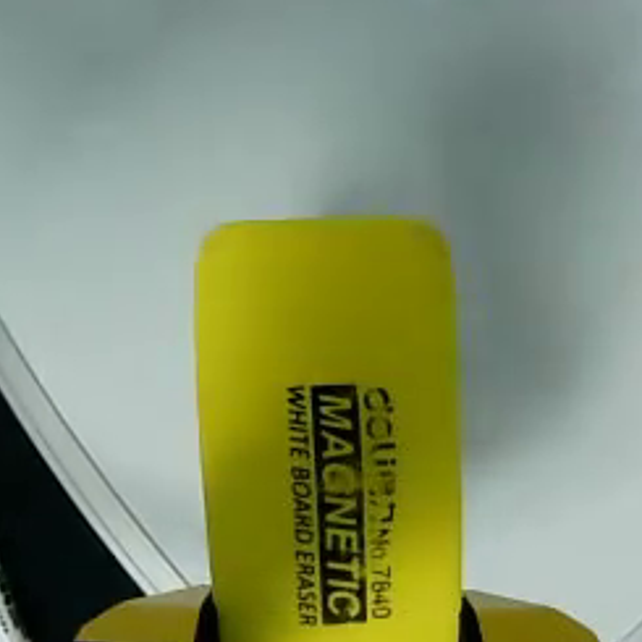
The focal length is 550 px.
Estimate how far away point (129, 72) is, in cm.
20.5
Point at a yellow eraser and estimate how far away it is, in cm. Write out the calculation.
Location: (328, 344)
Endpoints: (204, 492), (458, 481)
Size in the image = sqrt((458 - 204)^2 + (492 - 481)^2) = 254 px
Physical size ≈ 4.3 cm
Depth = focal length * physical size / size in the image = 550 * 4.3 / 254 = 9.3 cm
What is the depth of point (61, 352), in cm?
20.1
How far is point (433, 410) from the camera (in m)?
0.094
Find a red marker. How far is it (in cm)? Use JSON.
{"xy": [14, 640], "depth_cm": 19.1}
